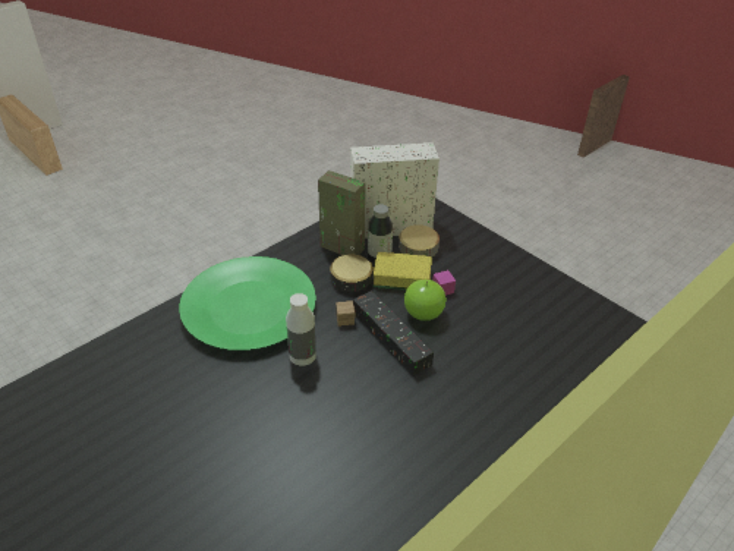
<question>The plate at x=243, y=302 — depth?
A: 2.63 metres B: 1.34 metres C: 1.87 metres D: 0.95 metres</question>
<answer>B</answer>
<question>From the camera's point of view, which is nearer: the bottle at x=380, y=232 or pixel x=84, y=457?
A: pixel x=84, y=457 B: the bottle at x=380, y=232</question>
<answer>A</answer>
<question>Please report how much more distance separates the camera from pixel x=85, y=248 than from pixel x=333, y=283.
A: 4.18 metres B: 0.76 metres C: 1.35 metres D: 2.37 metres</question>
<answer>C</answer>
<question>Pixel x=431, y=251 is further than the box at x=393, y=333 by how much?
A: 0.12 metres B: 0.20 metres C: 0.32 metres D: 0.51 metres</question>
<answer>B</answer>
